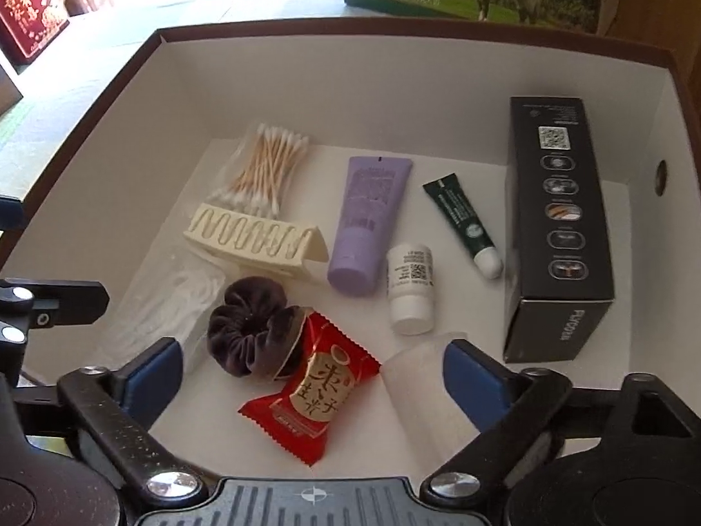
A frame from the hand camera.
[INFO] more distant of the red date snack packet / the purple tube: the purple tube
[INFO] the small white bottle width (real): 2.6 centimeters
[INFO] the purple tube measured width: 3.5 centimeters
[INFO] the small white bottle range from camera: 27.4 centimeters
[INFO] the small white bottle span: 5.3 centimeters
